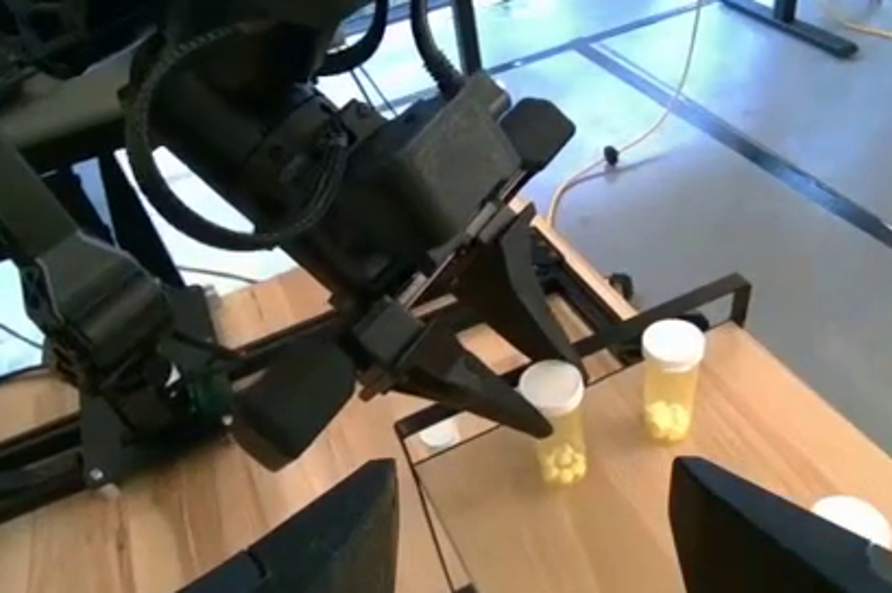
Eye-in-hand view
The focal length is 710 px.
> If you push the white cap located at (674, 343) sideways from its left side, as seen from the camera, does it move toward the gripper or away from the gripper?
away from the gripper
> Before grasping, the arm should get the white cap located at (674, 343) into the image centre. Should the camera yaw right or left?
right
